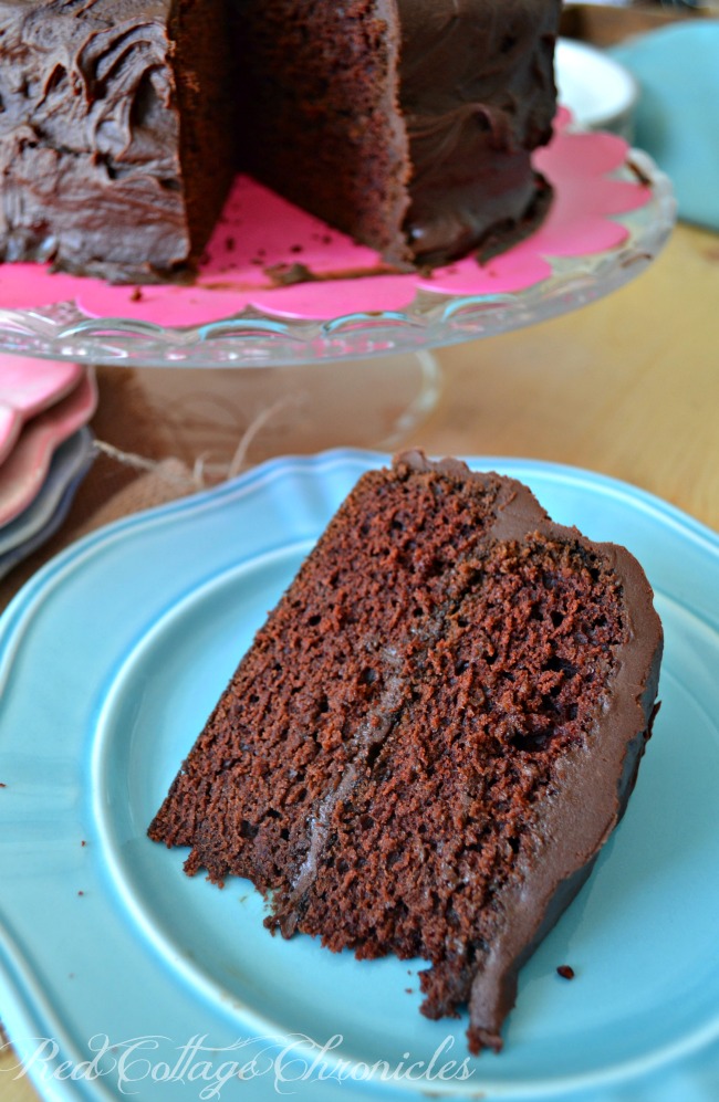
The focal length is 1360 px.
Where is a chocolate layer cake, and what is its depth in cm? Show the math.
Location: (428, 731)
Edges: (340, 947), (525, 487)
Span in the image = sqrt((525 - 340)^2 + (947 - 487)^2) = 496 px
Physical span: about 11.0 cm
Depth = focal length * physical span / span in the image = 1360 * 11.0 / 496 = 30.2 cm
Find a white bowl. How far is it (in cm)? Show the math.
Location: (595, 87)
Edges: (558, 41), (632, 138)
Span in the image = sqrt((632 - 558)^2 + (138 - 41)^2) = 122 px
Physical span: about 5.3 cm
Depth = focal length * physical span / span in the image = 1360 * 5.3 / 122 = 59.1 cm
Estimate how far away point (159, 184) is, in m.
0.405
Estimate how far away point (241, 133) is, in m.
0.500
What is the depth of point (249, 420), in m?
0.466
